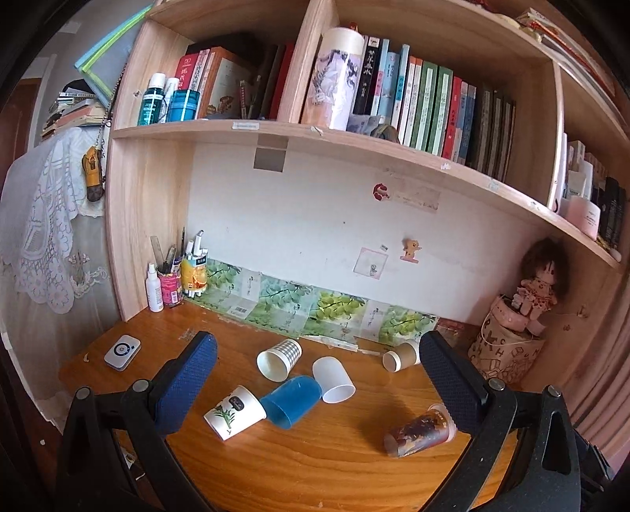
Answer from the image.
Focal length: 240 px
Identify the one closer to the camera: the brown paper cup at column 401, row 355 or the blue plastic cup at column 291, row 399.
the blue plastic cup
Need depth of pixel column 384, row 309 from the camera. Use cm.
around 63.8 centimeters
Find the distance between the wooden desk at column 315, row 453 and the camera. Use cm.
around 30.9 centimeters
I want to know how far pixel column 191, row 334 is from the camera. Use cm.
around 51.0 centimeters
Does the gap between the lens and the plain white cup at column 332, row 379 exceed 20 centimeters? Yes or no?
yes
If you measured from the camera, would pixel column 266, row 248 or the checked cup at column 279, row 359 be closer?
the checked cup at column 279, row 359
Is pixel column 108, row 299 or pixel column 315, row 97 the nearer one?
pixel column 315, row 97
